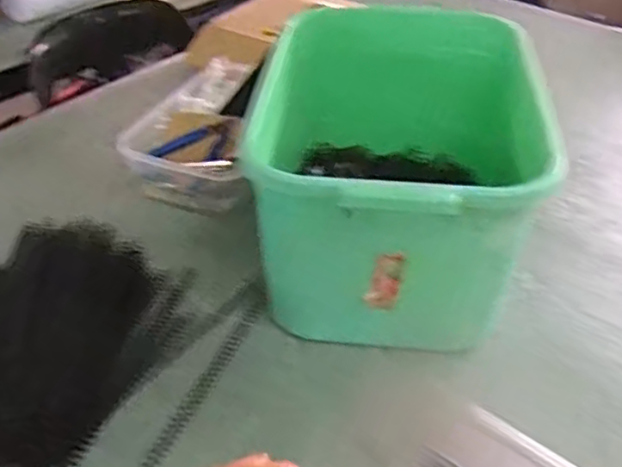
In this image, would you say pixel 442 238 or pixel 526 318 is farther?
pixel 526 318

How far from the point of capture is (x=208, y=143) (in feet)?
2.66

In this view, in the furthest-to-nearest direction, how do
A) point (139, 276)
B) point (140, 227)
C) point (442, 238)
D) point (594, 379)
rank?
1. point (140, 227)
2. point (139, 276)
3. point (594, 379)
4. point (442, 238)

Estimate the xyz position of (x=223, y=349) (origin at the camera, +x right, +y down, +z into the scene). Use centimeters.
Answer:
(-7.9, 10.3, 60.5)

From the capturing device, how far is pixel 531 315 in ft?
2.06

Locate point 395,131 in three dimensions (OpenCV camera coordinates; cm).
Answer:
(9.8, -12.0, 80.6)

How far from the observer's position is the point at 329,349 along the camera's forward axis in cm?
60.5

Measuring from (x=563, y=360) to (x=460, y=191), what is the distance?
215 millimetres

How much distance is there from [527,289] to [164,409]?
35.1cm

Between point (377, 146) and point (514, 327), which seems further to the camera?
point (377, 146)

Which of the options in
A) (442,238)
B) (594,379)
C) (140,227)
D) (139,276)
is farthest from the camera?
(140,227)

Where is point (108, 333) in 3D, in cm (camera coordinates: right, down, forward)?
(-19.2, 9.4, 64.0)

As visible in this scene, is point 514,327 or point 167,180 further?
point 167,180

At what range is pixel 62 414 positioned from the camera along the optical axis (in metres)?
0.61

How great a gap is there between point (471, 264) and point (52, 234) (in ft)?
1.20

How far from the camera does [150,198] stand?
0.79 meters

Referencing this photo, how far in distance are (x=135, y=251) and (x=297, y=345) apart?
18.3 centimetres

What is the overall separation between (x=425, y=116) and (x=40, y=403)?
508mm

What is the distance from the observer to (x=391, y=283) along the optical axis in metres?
0.56

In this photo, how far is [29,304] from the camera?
1.951 ft

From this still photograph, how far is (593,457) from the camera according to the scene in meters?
0.54

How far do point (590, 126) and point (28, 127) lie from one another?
2.457 feet

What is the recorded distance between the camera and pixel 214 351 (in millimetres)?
606
